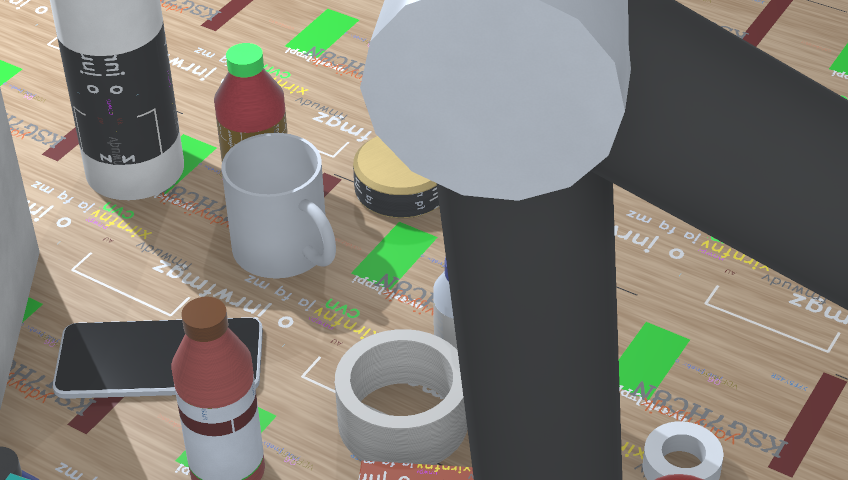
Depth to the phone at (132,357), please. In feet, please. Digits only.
4.2
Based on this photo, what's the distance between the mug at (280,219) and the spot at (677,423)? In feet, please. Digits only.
1.2
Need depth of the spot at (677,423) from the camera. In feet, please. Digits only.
3.9
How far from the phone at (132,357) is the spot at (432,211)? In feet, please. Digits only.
1.0
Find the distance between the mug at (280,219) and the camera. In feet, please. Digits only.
4.3
